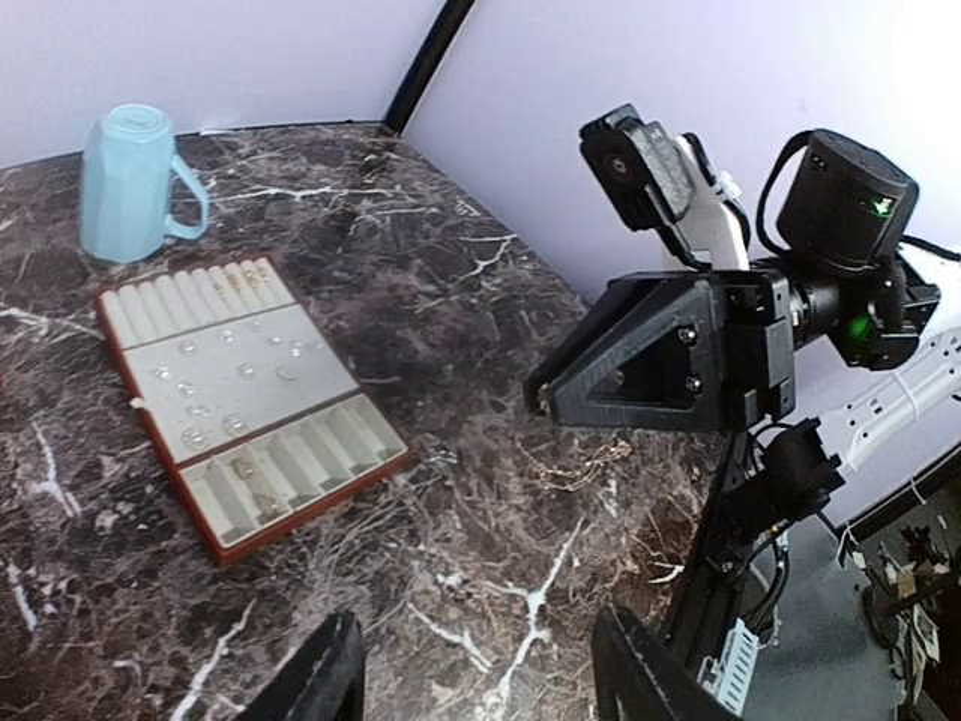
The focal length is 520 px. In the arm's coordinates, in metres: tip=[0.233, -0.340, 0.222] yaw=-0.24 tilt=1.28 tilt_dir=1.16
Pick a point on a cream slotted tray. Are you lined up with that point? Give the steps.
Cream slotted tray: pixel (268, 434)
Going straight down, the gripper lands at: (287, 716)
Offset right in the picture ≈ -0.048 m
Offset up in the picture ≈ 0.161 m
Picture right, in the arm's axes = (cos(yaw), sin(yaw)) = (cos(-0.24), sin(-0.24)) = (0.971, -0.238)
Picture up, in the arm's axes = (-sin(yaw), cos(yaw)) = (0.238, 0.971)
Move = offset right × picture right + offset up × picture up = -0.048 × (0.971, -0.238) + 0.161 × (0.238, 0.971) = (-0.008, 0.168) m
New position = tip + move = (0.233, -0.340) + (-0.008, 0.168) = (0.225, -0.172) m
Distance to move = √((-0.008)² + 0.168²) = 0.168 m
Lined up (within 0.02 m)? 0.168 ≥ 0.02, so no
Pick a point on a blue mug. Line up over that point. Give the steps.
Blue mug: pixel (131, 158)
Going straight down, the gripper lands at: (287, 716)
Offset right in the picture ≈ -0.219 m
Offset up in the picture ≈ 0.284 m
Picture right, in the arm's axes = (cos(yaw), sin(yaw)) = (cos(-0.24), sin(-0.24)) = (0.971, -0.238)
Picture up, in the arm's axes = (-sin(yaw), cos(yaw)) = (0.238, 0.971)
Move = offset right × picture right + offset up × picture up = -0.219 × (0.971, -0.238) + 0.284 × (0.238, 0.971) = (-0.145, 0.328) m
New position = tip + move = (0.233, -0.340) + (-0.145, 0.328) = (0.088, -0.012) m
Distance to move = √((-0.145)² + 0.328²) = 0.359 m
Lined up before moving (within 0.02 m)? 0.359 ≥ 0.02, so no
